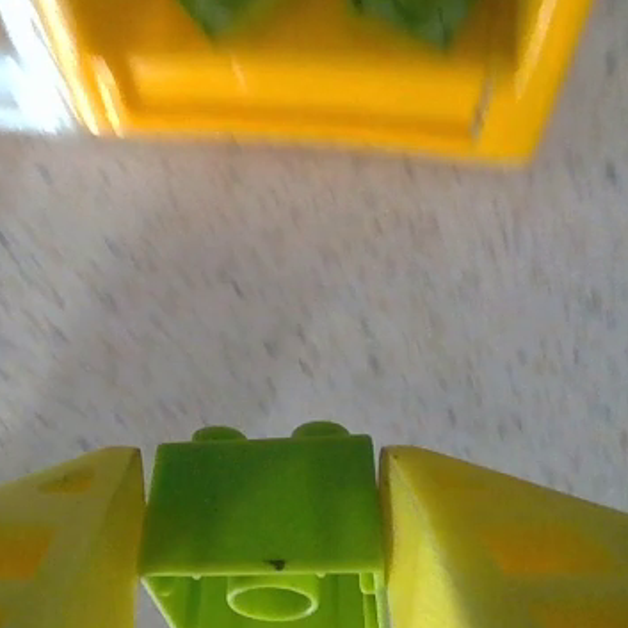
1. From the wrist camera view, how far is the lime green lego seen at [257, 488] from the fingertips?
About 0.2 cm
